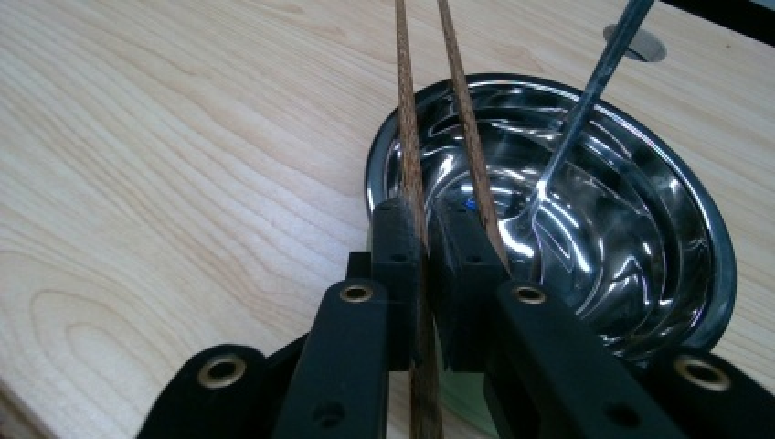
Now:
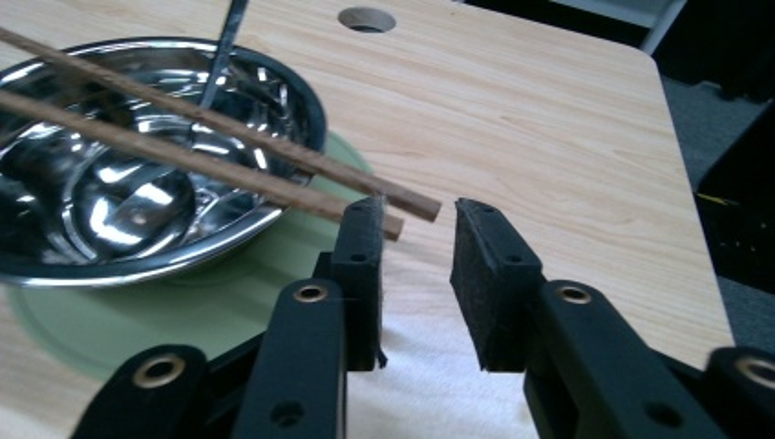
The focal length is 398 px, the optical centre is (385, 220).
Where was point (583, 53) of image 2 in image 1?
out of view
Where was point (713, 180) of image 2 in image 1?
out of view
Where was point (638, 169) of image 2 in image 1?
out of view
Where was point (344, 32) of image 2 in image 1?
hidden
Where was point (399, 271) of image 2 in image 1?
hidden
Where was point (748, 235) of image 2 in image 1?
out of view
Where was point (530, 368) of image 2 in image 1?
on the gripper
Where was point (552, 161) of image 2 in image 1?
out of view
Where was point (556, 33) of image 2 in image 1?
out of view
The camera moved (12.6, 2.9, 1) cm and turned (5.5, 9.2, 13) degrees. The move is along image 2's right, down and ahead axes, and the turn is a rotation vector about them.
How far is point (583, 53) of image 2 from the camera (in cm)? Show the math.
Same point in image 1: out of view, so can't triangulate
Depth ≈ 34.6 cm
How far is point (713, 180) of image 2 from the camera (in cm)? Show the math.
Same point in image 1: out of view, so can't triangulate
Depth ≈ 104.2 cm
